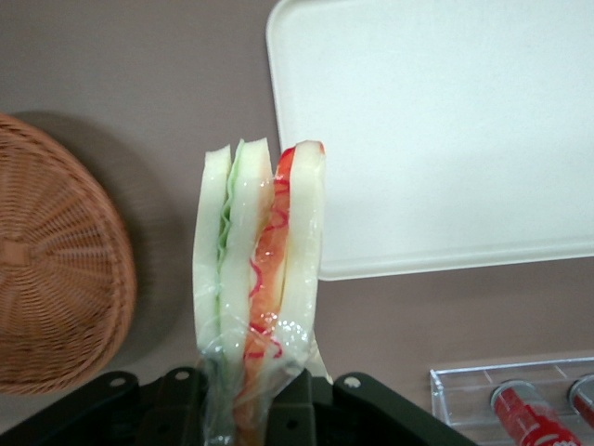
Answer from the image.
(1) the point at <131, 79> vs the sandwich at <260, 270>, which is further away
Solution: point at <131, 79>
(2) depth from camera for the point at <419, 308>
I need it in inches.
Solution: 15.3
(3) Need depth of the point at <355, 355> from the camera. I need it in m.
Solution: 0.408
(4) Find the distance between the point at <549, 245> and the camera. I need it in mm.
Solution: 360
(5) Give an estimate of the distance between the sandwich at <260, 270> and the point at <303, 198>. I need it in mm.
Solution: 31
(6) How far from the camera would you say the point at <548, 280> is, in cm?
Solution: 37.1
